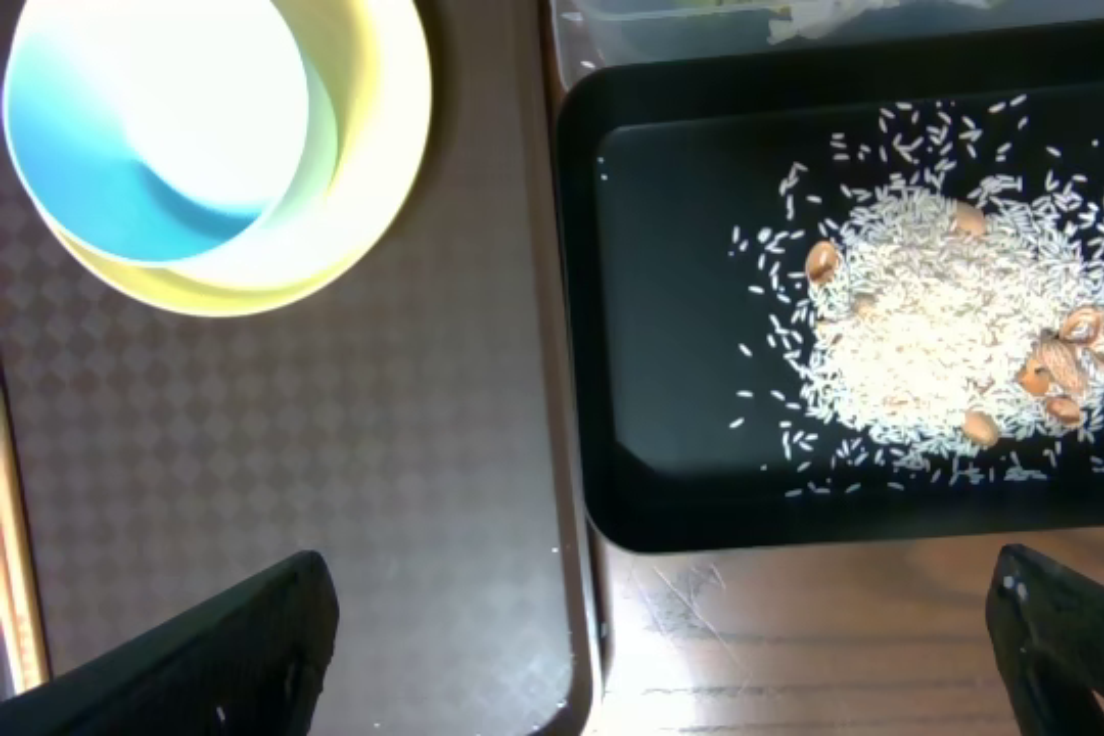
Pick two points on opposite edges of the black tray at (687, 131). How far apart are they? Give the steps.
Physical span ≈ 19.1 cm
Edge pixels: (920, 42), (951, 534)
Span in pixels = √((951 − 920)² + (534 − 42)²) = 493 px
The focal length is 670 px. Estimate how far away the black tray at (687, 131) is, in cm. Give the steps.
Distance = focal length × physical span / span in pixels = 670 × 19.1 / 493 = 26.0 cm
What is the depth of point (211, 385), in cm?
30.3
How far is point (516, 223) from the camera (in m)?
0.293
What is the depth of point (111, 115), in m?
0.283
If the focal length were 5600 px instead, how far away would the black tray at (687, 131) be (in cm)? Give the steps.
Distance = focal length × physical span / span in pixels = 5600 × 19.1 / 493 = 217.0 cm
